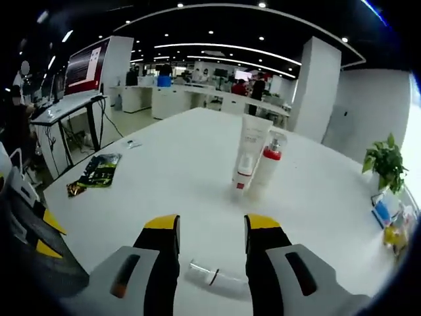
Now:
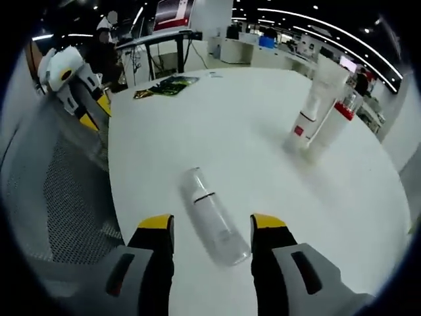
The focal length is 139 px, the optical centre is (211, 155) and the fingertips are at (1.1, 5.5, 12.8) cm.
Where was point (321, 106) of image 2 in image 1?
[254, 160]
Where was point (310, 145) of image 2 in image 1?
[250, 186]
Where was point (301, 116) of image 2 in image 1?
[239, 175]
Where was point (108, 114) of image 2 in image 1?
[61, 231]
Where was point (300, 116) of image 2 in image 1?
[238, 175]
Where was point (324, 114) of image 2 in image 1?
[256, 163]
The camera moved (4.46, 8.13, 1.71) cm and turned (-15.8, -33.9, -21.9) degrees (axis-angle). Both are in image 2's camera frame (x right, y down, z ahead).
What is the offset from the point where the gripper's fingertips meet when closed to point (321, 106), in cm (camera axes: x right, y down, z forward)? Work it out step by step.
Match in image 1: (254, 160)
Lens distortion: too large to triangulate
Depth by eye ≈ 16.4 cm
Right of the camera ≈ 18.0 cm
Down from the camera ≈ -7.9 cm
Offset = (right, down, depth) - fingertips = (18.0, -7.9, 16.4) - (1.1, 5.5, 12.8) = (16.9, -13.4, 3.6) cm
Between the fingers? no
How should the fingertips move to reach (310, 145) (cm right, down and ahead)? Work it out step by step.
Match in image 1: (250, 186)
Lens distortion: too large to triangulate
Depth by eye ≈ 21.3 cm
Right of the camera ≈ 18.4 cm
Down from the camera ≈ -1.9 cm
Offset = (right, down, depth) - fingertips = (18.4, -1.9, 21.3) - (1.1, 5.5, 12.8) = (17.3, -7.4, 8.5) cm
Between the fingers? no
